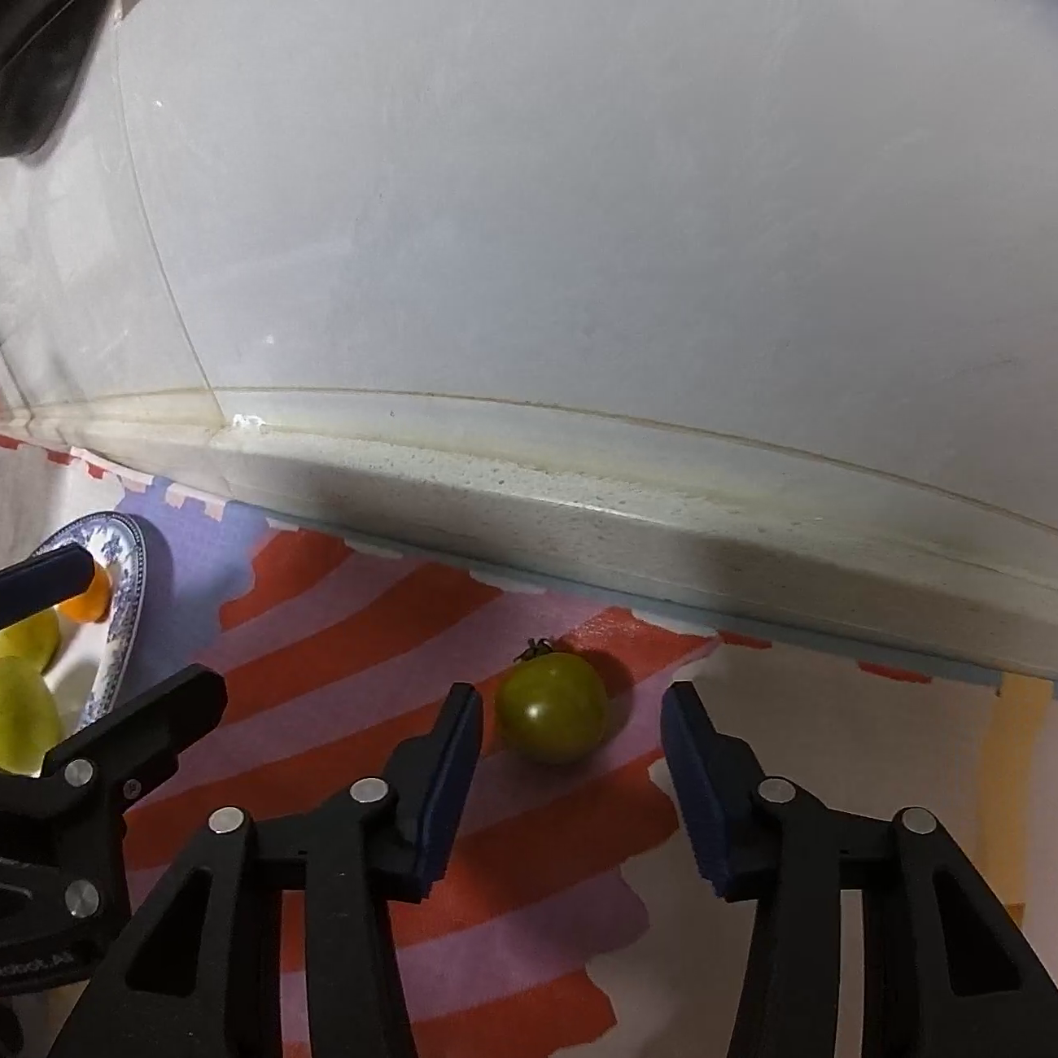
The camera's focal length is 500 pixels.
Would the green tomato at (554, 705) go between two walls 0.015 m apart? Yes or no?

No

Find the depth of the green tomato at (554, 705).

It's about 11.5 cm away.

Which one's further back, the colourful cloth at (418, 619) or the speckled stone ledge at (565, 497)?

The colourful cloth sits farther back.

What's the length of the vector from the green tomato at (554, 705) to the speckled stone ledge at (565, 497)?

5.3 cm

